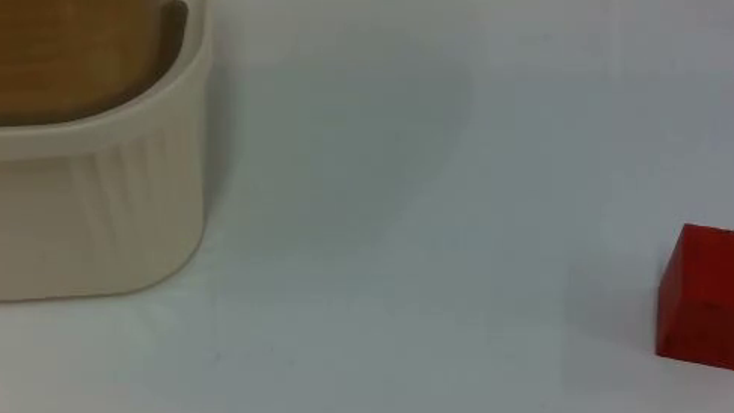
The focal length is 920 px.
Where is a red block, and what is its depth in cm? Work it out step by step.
Location: (719, 297)
Opposite edges: (711, 366), (731, 231)
Apparent size = √((731 - 711)² + (366 - 231)²) = 136 px
Real size ≈ 6.7 cm
Distance = focal length · real size / apparent size = 920 · 6.7 / 136 = 45.3 cm
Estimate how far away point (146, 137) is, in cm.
42.3
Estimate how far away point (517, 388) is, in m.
0.46
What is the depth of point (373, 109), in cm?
60.6
